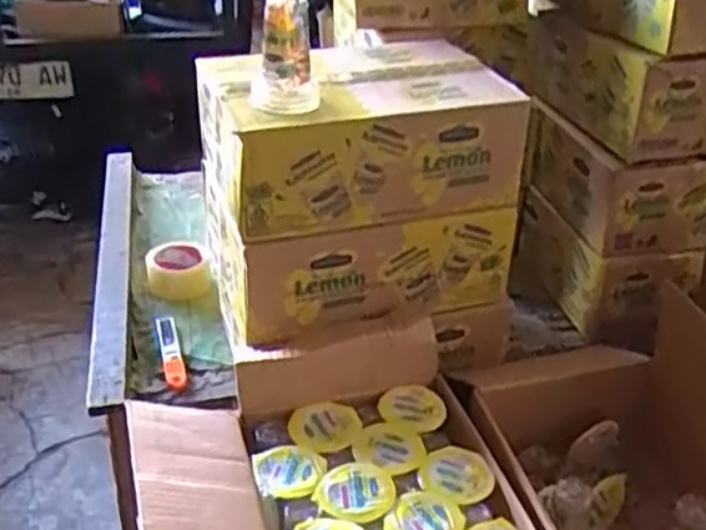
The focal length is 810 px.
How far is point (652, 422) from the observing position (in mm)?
969

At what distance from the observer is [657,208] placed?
1051 mm

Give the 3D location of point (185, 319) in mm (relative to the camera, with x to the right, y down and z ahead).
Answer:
(-238, 78, 1154)

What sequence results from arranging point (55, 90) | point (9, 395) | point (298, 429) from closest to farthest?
point (298, 429), point (9, 395), point (55, 90)

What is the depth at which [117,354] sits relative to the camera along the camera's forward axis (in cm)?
104.2

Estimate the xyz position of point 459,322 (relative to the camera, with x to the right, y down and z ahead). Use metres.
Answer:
(0.130, 0.070, 0.980)

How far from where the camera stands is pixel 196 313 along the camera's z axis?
3.807 ft

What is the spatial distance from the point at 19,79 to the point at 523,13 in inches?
67.01

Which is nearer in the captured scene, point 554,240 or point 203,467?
point 203,467

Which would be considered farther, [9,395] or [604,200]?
[9,395]

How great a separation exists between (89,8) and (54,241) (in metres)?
0.707

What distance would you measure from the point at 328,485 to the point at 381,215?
11.39 inches

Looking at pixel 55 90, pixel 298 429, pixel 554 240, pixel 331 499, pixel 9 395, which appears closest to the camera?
pixel 331 499

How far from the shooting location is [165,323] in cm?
113.5

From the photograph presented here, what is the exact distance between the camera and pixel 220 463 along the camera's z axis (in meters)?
0.788

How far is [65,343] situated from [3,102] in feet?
3.150

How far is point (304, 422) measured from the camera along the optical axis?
2.835 feet

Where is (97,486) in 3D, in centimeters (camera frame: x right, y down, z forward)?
(-55.0, 47.9, 175.7)

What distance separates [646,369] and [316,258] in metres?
0.423

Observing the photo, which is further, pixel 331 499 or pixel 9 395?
pixel 9 395

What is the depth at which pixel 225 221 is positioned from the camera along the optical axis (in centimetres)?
95.1

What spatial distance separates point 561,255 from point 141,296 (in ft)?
2.077

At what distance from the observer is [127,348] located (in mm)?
1094
